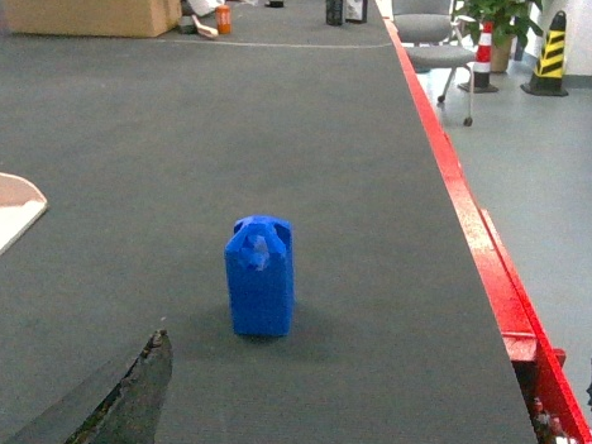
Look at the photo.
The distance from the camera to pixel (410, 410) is 34.8 centimeters.
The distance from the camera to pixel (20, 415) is 35.6 centimeters.
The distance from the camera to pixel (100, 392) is 7.9 centimeters.
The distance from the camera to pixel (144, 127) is 88.4 centimeters.
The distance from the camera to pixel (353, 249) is 53.2 centimeters.
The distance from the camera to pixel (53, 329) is 43.2 centimeters.
